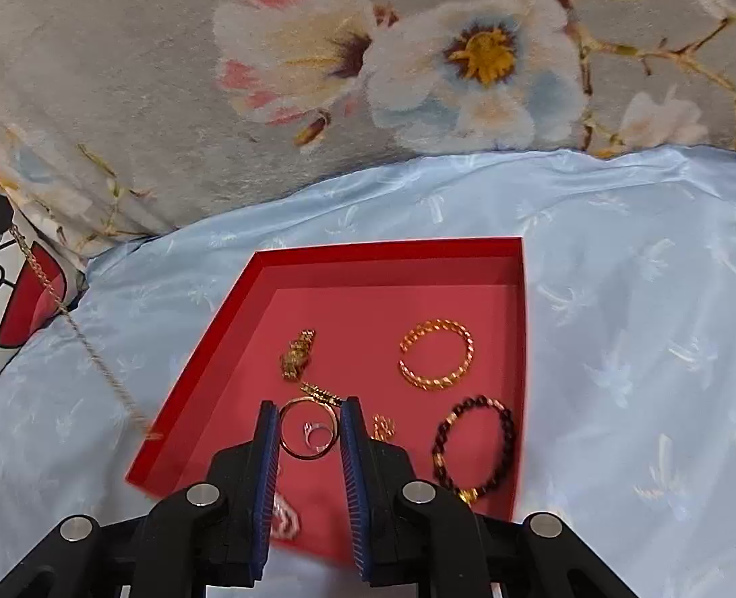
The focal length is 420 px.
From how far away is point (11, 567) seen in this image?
21.6 centimetres

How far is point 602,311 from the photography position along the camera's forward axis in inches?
11.13

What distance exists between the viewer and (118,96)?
1.234 ft

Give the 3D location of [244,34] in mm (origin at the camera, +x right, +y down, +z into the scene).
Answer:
(-109, -255, 329)

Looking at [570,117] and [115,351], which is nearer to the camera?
[570,117]

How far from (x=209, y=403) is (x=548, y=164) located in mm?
402

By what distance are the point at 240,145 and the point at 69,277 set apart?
0.417m

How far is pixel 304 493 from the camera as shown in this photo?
0.837 feet

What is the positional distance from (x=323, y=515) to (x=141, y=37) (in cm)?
46.1

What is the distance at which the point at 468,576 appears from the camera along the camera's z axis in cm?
5.7

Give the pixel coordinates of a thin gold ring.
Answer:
[304,427]

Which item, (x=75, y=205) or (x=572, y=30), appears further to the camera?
(x=75, y=205)

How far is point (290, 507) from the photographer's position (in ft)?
0.794

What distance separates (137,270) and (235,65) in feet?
0.965

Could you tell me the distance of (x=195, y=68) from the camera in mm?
357

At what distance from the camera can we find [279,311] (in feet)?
1.279

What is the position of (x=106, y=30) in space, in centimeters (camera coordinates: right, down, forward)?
(-25.9, -28.7, 30.3)

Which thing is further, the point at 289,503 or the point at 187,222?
the point at 187,222
